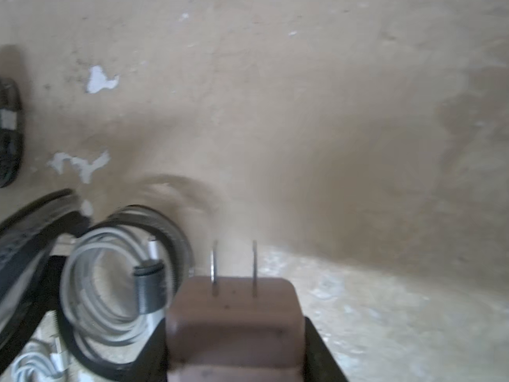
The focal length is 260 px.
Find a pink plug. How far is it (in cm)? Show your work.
Position in the image: (234, 328)
Edges: (166, 332), (304, 330)
Span in the image = √((304 − 166)² + (332 − 330)²) = 138 px
Actual span ≈ 3.8 cm
Depth = focal length × actual span ÷ span in the image = 260 × 3.8 ÷ 138 = 7.2 cm
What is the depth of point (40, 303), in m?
0.155
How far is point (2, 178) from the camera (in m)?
0.236
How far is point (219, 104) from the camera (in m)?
0.176
